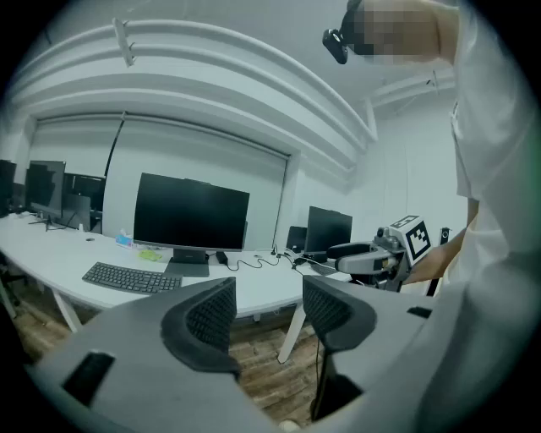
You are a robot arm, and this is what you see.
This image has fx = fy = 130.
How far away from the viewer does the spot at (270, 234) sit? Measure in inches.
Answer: Approx. 55.4 in
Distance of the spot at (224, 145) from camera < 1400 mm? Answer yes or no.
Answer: Yes
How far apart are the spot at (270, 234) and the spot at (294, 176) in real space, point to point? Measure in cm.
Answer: Approx. 68.7 cm
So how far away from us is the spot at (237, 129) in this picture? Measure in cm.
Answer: Approx. 101.0 cm
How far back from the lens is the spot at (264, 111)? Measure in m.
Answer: Approx. 0.967 m
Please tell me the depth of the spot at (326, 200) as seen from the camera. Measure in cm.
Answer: Approx. 154.8 cm
